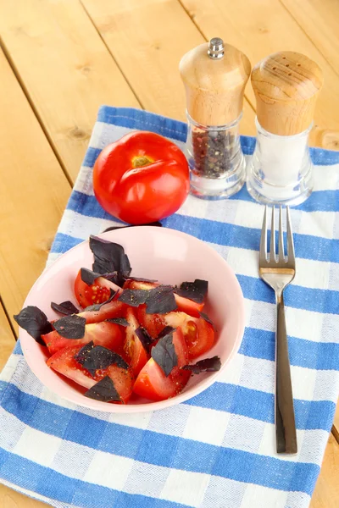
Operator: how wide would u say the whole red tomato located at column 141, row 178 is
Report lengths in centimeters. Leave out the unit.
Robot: 7.0
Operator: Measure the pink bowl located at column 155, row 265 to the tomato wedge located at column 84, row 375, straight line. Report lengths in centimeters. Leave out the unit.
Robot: 10.7
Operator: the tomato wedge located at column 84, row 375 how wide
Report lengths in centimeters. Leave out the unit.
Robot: 2.6
